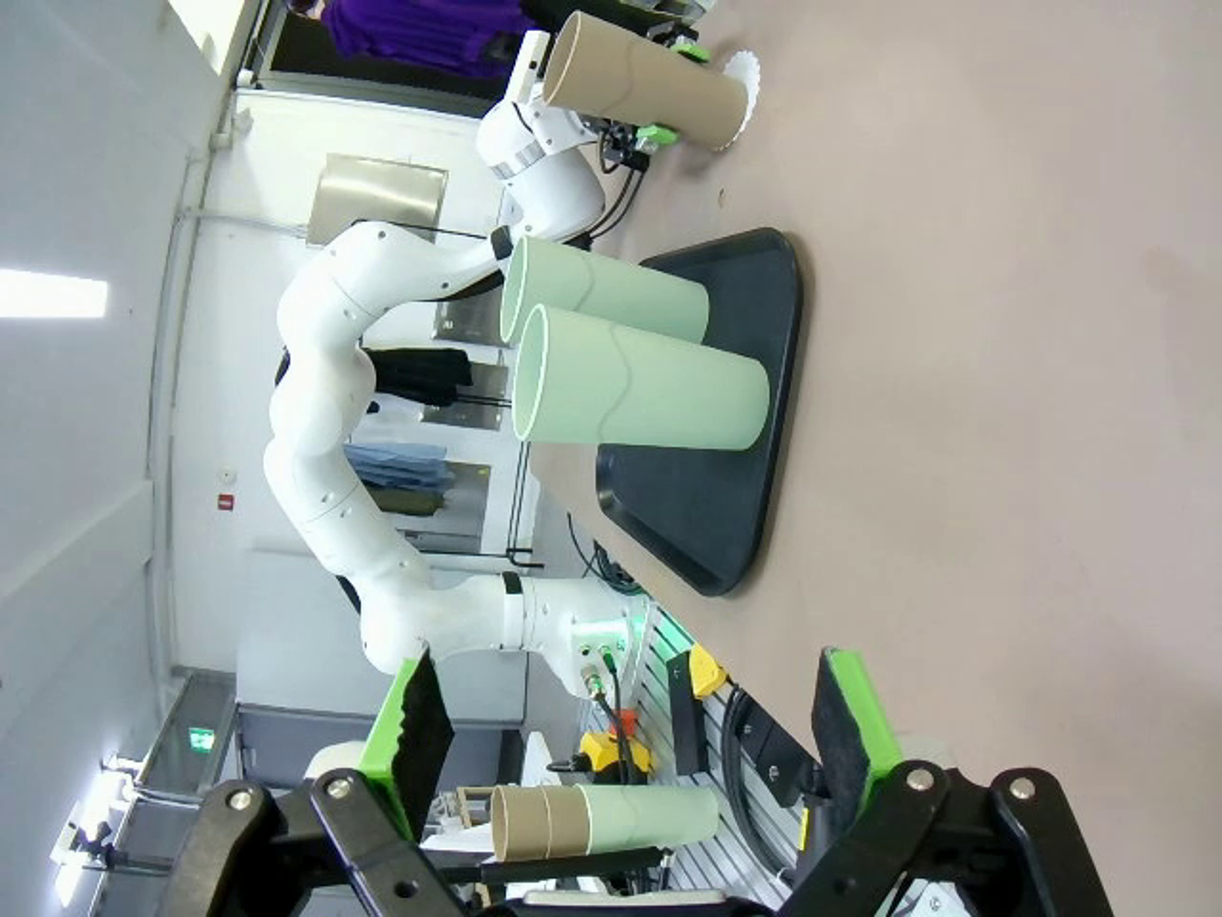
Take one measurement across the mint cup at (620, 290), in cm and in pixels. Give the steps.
Real size ≈ 16.7 cm
Opposite edges: (503, 290), (705, 290)
Size in pixels = 705 - 503 = 202 px
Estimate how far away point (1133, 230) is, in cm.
20.3
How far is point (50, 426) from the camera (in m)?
2.32
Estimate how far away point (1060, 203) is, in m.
0.24
